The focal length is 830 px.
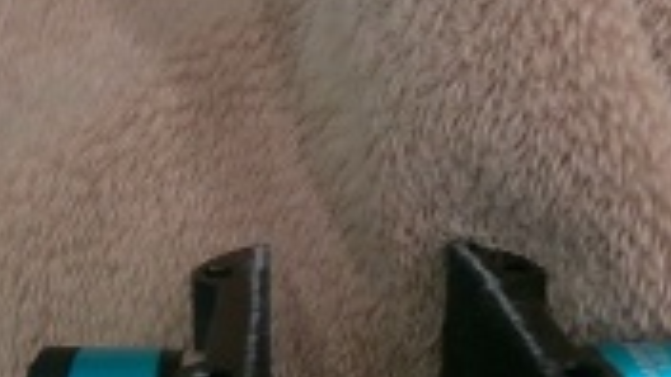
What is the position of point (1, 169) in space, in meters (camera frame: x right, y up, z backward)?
(-0.045, 0.003, -0.110)

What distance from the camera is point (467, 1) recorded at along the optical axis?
0.101 m

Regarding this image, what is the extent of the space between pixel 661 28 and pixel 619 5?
18mm

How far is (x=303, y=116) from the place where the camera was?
0.123m

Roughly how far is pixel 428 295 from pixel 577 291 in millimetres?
18

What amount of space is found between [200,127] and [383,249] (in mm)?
34

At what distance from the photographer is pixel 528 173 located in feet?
0.323

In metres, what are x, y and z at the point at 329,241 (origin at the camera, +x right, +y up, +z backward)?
(-0.001, -0.007, -0.113)

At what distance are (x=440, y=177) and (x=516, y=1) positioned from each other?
0.071ft

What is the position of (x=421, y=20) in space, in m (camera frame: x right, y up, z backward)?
(0.010, 0.020, -0.102)

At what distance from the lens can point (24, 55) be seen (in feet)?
0.417

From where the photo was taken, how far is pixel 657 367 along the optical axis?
8.0cm

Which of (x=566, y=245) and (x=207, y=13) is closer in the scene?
(x=566, y=245)

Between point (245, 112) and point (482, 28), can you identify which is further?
point (245, 112)

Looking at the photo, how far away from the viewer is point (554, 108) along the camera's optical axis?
3.86 inches

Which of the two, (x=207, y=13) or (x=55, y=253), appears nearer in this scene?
(x=55, y=253)

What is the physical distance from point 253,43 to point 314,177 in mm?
26

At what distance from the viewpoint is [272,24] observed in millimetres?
131

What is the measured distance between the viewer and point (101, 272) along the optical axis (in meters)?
0.103

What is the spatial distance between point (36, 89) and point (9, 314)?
4.0 centimetres

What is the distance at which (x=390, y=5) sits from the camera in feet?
0.343
